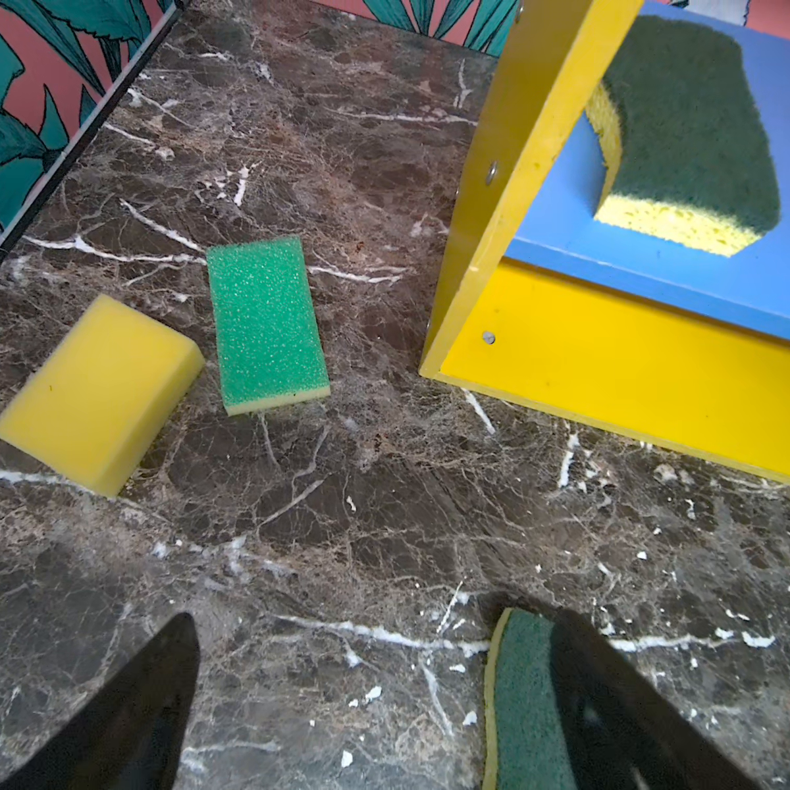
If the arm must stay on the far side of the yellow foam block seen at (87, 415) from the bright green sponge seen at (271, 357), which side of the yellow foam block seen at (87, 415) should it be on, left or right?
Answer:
Left
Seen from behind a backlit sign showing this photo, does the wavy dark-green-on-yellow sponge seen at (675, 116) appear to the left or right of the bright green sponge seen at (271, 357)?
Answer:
Left
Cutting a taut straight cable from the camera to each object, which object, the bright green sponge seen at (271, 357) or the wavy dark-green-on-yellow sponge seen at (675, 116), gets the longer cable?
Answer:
The bright green sponge
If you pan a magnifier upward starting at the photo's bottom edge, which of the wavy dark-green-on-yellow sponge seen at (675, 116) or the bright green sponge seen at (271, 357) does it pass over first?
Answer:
The bright green sponge
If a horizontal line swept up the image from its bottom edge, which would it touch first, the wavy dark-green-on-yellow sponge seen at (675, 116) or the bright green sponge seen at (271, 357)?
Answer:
The bright green sponge
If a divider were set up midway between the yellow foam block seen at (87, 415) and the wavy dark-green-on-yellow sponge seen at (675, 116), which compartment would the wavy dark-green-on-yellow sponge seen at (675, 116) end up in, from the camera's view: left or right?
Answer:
Right
